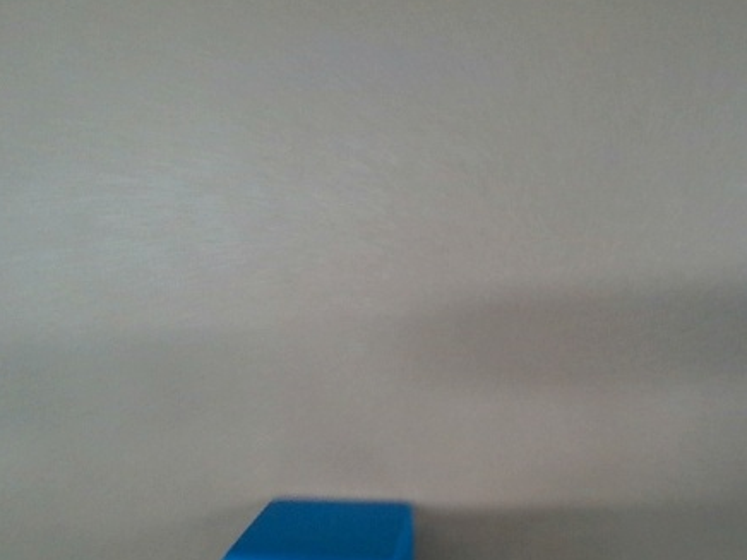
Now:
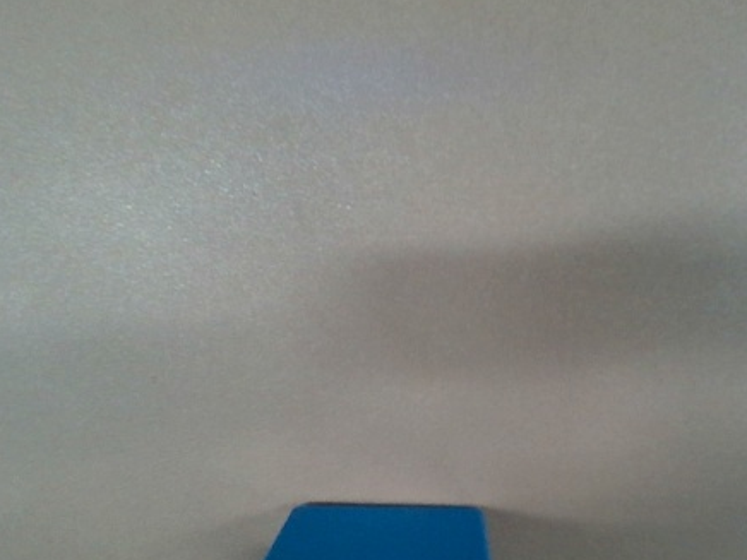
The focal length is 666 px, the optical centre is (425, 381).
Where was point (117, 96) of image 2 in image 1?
[152, 185]
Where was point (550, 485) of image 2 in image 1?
[464, 490]
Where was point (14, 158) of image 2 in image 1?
[73, 225]
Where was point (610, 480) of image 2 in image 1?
[509, 488]
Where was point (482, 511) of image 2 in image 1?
[411, 507]
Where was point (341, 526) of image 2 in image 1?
[302, 512]
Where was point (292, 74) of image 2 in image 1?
[281, 176]
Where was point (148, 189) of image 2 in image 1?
[171, 253]
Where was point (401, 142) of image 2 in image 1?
[360, 230]
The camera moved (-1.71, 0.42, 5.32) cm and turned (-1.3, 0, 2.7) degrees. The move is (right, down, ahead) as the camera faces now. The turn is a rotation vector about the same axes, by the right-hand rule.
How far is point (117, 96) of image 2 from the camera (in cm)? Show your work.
Same point in image 1: (152, 185)
Lens distortion: small
Corrected for the turn = (152, 185) rotated by (1.3, 0, -2.7) degrees = (141, 182)
Shift in y = 182 - 96 = 86 px
Pixels from centre = 182 - 381 = -199 px
Depth = (focal length * move down - pixels from centre * move ahead) / shift = (666 * 0.42 - (-199) * 5.32) / 86 = (279.72 - (-1058.68)) / 86 = 1338.4 / 86 = 15.6 cm
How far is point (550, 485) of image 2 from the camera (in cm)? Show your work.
Same point in image 1: (464, 490)
Lens distortion: small
Corrected for the turn = (464, 490) rotated by (1.3, 0, -2.7) degrees = (469, 473)
Shift in x = 469 - 550 = -81 px
Pixels from centre = 469 - 425 = 44 px
Depth = (focal length * move right - pixels from centre * move ahead) / shift = (666 * (-1.71) - 44 * 5.32) / (-81) = (-1138.86 - 234.08) / (-81) = -1372.94 / (-81) = 16.9 cm
